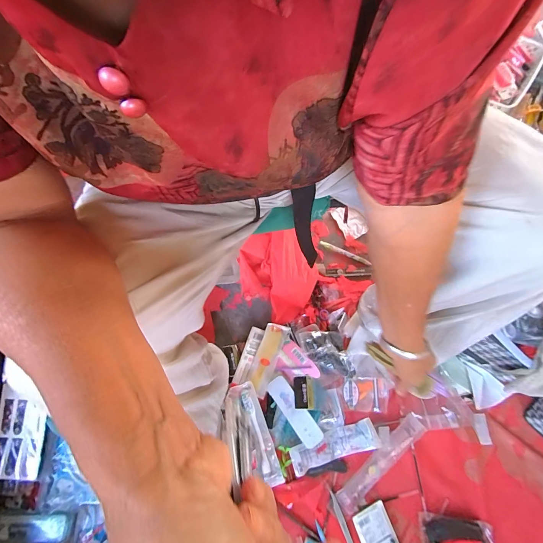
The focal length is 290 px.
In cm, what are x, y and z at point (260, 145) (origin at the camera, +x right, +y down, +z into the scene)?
(-0.7, -8.0, 18.7)

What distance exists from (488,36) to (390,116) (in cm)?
4.9

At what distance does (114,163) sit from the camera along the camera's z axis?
0.204 meters

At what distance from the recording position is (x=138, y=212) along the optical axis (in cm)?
27.6

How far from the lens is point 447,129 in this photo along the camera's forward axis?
18.0 cm

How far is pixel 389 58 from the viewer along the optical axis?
5.15 inches

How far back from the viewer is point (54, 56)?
11.9cm

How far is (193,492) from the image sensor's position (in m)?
0.123

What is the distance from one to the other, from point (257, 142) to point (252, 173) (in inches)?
0.83

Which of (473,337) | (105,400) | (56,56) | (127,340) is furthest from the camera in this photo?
(473,337)

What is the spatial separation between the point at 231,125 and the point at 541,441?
82.1cm

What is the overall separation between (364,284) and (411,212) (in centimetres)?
46.5

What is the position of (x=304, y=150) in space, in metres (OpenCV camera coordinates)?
(0.023, -0.085, 0.206)

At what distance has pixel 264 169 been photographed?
0.655 ft

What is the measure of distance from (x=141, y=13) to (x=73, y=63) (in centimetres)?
3.4

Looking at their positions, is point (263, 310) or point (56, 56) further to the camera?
point (263, 310)

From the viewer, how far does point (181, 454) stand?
0.449ft

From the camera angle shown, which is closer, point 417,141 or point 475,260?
point 417,141

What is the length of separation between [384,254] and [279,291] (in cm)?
35.5

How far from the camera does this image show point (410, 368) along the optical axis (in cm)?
38.2

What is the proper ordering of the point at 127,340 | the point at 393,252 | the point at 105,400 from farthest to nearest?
the point at 393,252, the point at 127,340, the point at 105,400

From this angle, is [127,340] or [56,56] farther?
[127,340]

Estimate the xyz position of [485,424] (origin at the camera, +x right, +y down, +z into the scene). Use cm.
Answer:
(42.7, 30.5, 58.3)
